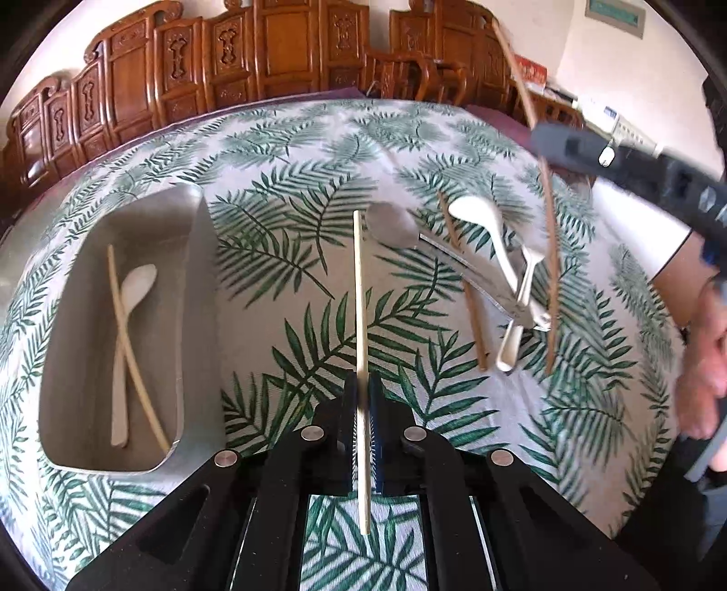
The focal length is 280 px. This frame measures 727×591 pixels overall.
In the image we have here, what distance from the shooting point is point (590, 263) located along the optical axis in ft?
0.816

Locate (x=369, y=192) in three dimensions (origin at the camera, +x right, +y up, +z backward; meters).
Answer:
(0.006, 0.117, -0.265)

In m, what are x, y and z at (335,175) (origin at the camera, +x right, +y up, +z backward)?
(-0.030, 0.146, -0.280)

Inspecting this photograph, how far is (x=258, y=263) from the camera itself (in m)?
0.202

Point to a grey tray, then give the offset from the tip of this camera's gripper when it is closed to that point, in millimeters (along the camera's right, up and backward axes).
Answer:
(195, 291), offset (-93, 45, -5)

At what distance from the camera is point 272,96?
0.846 meters

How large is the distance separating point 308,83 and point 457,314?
3.862ft

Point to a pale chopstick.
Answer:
[360,291]

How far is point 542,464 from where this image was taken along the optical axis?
0.130 metres

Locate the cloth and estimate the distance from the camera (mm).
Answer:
(442, 294), 199 mm

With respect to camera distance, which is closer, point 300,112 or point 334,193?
point 334,193

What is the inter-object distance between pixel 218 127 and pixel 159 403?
19.09 inches

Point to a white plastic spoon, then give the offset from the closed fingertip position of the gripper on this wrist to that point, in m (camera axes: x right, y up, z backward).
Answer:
[481, 211], offset (0.110, 0.125, -0.099)

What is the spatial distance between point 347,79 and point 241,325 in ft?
3.976

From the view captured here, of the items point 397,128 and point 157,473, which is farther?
point 397,128

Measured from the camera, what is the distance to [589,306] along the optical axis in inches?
8.25

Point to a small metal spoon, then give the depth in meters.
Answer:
(516,327), 0.175 meters

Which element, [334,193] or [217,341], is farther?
[334,193]

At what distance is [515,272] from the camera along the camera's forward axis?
21.6 centimetres

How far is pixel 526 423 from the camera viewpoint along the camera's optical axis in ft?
0.482

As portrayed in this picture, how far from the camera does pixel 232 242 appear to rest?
0.212 meters
